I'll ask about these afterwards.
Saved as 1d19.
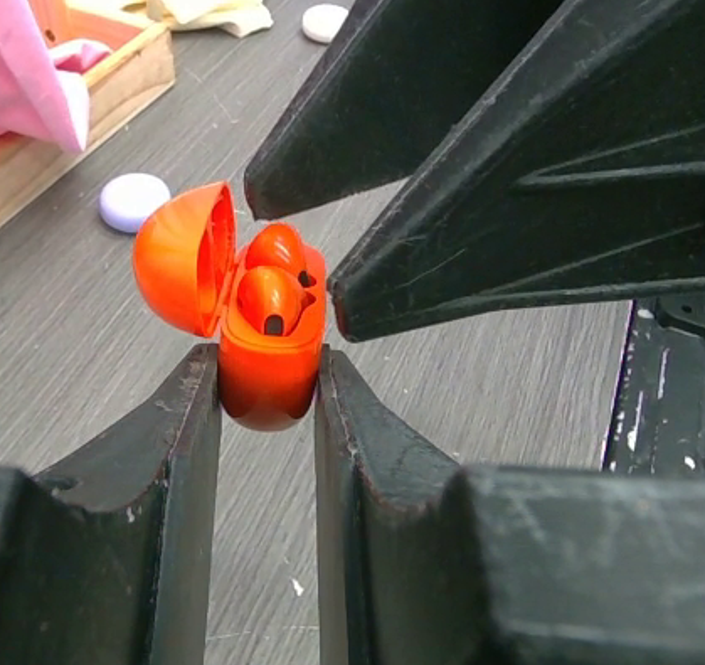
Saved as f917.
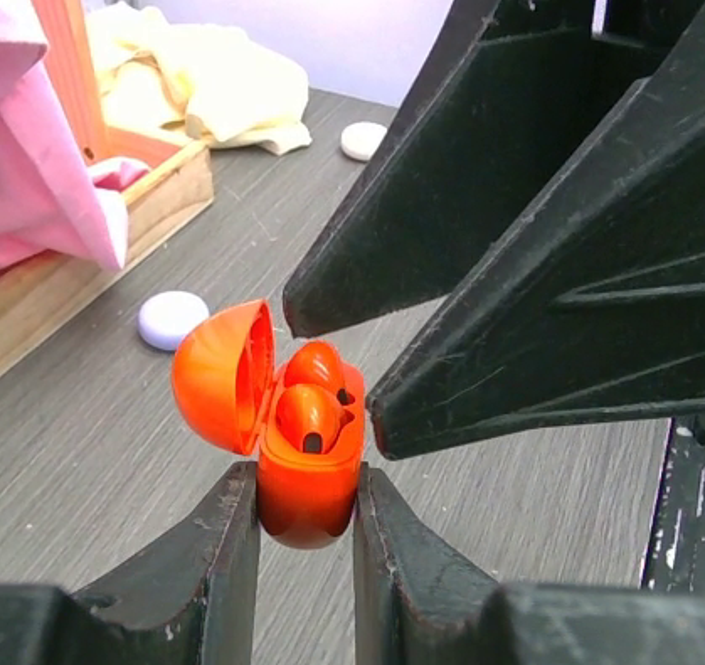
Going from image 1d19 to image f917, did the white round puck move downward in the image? yes
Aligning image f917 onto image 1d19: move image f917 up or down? up
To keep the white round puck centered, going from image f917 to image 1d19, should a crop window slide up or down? up
